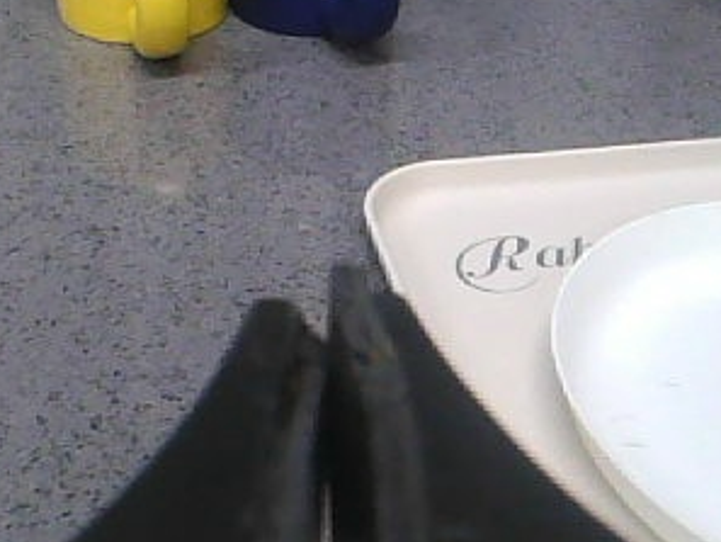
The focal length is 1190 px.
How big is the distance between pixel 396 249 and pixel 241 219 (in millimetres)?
60

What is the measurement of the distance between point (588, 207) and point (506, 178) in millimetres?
34

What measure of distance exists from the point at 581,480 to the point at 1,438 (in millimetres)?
165

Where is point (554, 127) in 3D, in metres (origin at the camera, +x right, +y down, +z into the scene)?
(0.084, -0.062, 0.514)

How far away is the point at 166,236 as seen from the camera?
1.430ft

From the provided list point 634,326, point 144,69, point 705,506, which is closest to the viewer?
point 705,506

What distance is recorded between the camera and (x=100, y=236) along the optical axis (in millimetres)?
434

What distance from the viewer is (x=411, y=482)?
0.084 m

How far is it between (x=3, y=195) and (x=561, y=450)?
0.233 meters

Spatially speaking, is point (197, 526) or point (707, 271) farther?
point (707, 271)

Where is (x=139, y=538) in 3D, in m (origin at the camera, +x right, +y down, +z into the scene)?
(-0.014, 0.016, 0.077)

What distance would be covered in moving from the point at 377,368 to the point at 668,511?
9.27 inches

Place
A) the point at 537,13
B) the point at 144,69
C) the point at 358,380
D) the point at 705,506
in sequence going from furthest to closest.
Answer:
the point at 537,13 > the point at 144,69 > the point at 705,506 > the point at 358,380

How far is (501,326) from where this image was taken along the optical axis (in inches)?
15.71

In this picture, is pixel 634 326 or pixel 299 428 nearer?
pixel 299 428

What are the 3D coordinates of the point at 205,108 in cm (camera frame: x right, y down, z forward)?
(-6.9, -7.1, 52.0)

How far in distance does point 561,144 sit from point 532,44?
0.330ft

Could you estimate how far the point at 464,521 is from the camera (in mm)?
79

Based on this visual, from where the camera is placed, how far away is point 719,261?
0.420 metres

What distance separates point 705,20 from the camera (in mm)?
614

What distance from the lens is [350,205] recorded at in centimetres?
45.9

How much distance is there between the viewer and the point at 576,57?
57.2cm

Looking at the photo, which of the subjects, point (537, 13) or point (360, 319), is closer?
point (360, 319)
